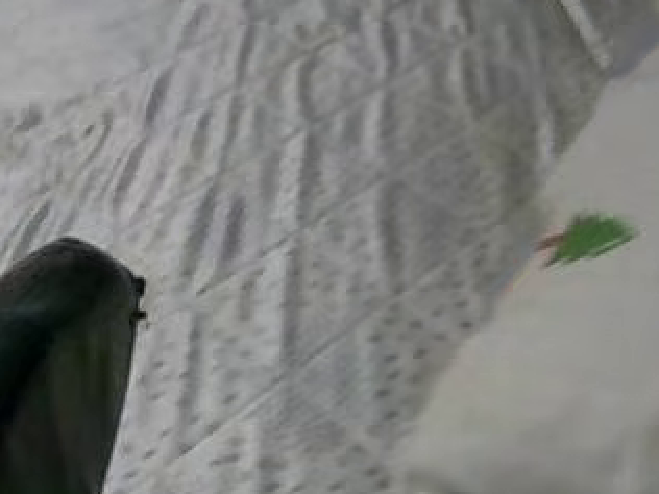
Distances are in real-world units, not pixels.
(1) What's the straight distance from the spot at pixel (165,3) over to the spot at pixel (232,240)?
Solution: 38.6 centimetres
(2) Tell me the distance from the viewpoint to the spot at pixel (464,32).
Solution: 81.6 centimetres
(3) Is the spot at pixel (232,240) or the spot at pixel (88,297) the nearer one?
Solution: the spot at pixel (88,297)
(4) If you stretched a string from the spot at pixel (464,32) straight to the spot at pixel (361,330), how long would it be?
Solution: 38.1 centimetres
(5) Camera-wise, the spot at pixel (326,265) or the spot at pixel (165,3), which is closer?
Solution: the spot at pixel (326,265)
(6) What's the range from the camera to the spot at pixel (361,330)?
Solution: 55.9 centimetres
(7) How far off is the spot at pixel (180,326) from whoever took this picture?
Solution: 57.6 centimetres
